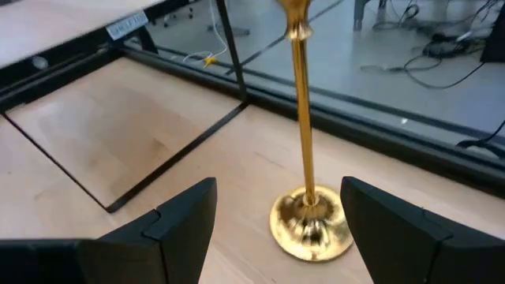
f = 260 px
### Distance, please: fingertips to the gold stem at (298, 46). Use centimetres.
6 centimetres.

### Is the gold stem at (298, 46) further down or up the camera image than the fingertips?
Up.

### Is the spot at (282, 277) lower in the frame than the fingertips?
Yes.

